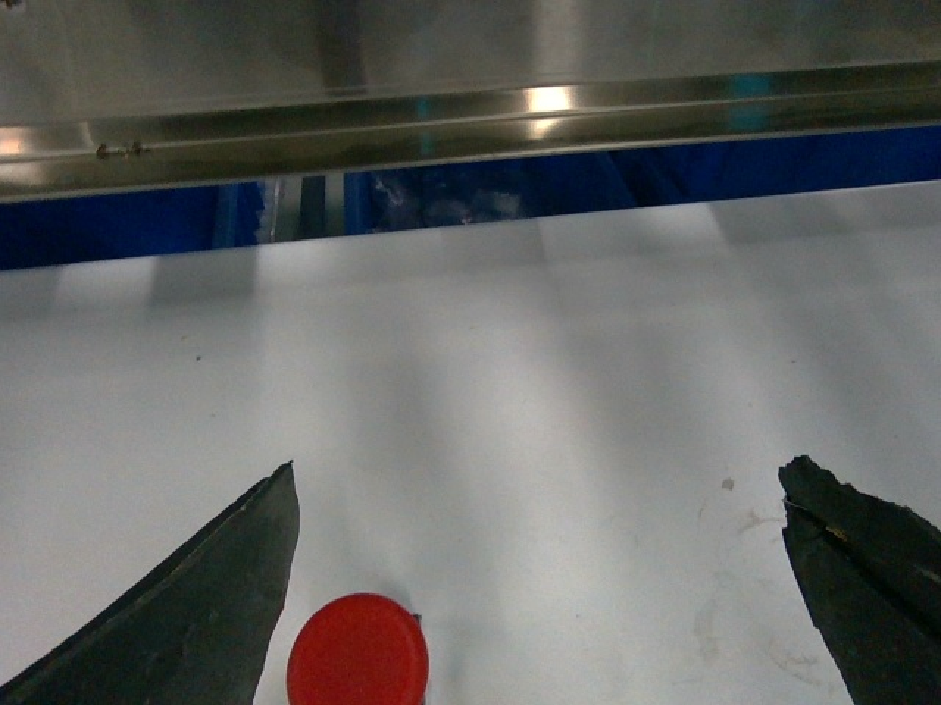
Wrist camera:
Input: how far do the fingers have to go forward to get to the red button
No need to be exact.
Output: 0.02m
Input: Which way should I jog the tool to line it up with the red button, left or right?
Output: left
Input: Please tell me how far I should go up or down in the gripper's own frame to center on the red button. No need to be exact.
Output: down: 0.07m
